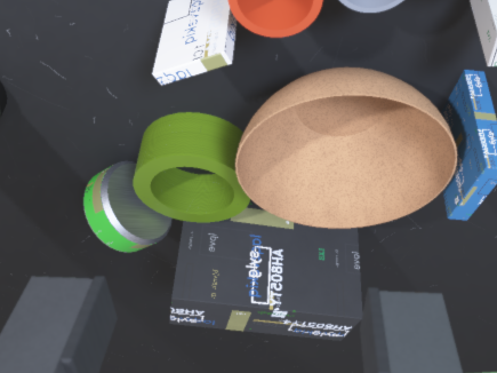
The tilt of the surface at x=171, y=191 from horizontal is 90 degrees.
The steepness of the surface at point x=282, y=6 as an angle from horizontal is 84 degrees.
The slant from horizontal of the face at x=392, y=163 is 52 degrees.
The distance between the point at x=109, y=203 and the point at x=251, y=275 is 15.1 centimeters.
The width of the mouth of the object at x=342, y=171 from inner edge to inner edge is 16.2 centimeters.
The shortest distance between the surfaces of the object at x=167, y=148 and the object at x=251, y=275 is 1.0 centimeters.
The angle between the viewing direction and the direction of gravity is 55 degrees.
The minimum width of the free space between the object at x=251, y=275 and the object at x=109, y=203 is 1.1 centimeters.
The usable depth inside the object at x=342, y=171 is 6.9 centimeters.
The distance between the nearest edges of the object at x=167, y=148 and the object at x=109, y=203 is 0.4 centimeters.
